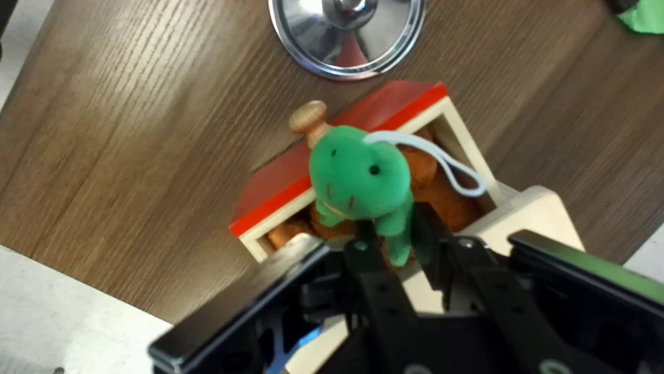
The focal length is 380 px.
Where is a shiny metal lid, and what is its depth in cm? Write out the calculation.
Pixel: (349, 38)
Edge pixels: (281, 40), (415, 40)
Size in pixels = 415 - 281 = 134 px
True size: about 8.5 cm
Depth = focal length * true size / size in pixels = 380 * 8.5 / 134 = 24.1 cm
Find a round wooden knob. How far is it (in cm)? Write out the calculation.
Pixel: (307, 123)
Edge pixels: (299, 133), (326, 105)
Size in pixels = sqrt((326 - 299)^2 + (133 - 105)^2) = 39 px
True size: about 2.0 cm
Depth = focal length * true size / size in pixels = 380 * 2.0 / 39 = 19.5 cm
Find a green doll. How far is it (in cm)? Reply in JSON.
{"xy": [358, 167], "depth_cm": 14.0}
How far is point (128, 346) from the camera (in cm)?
106.4
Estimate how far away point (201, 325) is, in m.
0.090
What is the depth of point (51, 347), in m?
1.037
